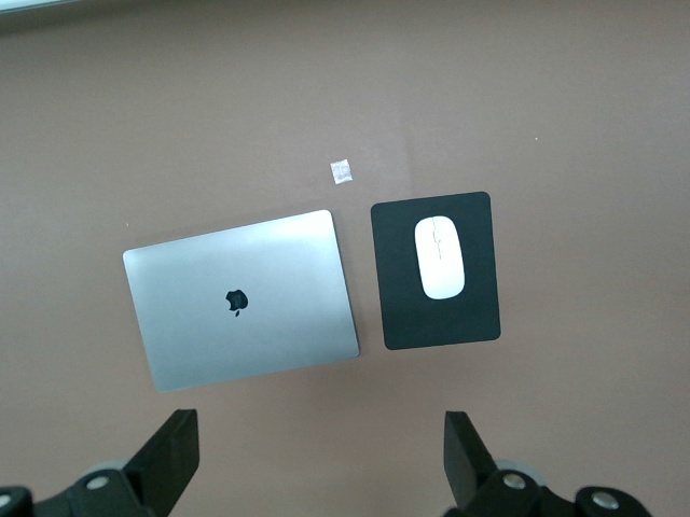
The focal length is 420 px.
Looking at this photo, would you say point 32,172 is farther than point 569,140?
Yes

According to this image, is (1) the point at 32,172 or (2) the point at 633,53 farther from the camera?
(1) the point at 32,172

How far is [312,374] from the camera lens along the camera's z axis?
23.65 inches

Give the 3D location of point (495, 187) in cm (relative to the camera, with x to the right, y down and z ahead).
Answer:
(20.0, -10.2, 56.6)

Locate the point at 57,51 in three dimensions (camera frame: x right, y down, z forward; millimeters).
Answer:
(-403, -294, 574)

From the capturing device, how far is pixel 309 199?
0.578 metres

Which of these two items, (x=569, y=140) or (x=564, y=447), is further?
(x=564, y=447)

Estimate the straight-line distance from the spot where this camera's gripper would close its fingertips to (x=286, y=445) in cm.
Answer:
50.0

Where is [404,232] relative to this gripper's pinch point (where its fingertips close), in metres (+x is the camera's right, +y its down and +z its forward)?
(0.088, -0.105, 0.412)

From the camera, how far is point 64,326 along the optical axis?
61.1cm

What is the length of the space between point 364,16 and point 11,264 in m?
0.614

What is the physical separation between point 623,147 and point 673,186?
8.6 cm

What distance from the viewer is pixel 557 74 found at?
0.548 m

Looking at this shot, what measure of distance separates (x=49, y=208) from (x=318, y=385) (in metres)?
0.464

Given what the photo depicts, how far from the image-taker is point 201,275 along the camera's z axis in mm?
584

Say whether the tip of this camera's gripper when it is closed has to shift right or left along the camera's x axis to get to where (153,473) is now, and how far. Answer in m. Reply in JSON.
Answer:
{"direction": "left", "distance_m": 0.045}

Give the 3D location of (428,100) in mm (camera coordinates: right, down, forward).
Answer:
(107, -218, 559)

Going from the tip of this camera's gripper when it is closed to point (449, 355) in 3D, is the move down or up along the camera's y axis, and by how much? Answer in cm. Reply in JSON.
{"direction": "down", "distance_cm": 6.9}

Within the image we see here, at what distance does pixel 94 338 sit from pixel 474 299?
1.818 ft

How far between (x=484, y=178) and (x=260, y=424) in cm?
47.5

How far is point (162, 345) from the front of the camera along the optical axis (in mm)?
598

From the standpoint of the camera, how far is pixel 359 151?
1.867ft

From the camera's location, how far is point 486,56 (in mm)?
550

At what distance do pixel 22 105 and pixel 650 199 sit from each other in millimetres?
878

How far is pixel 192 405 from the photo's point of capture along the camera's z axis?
2.012 feet
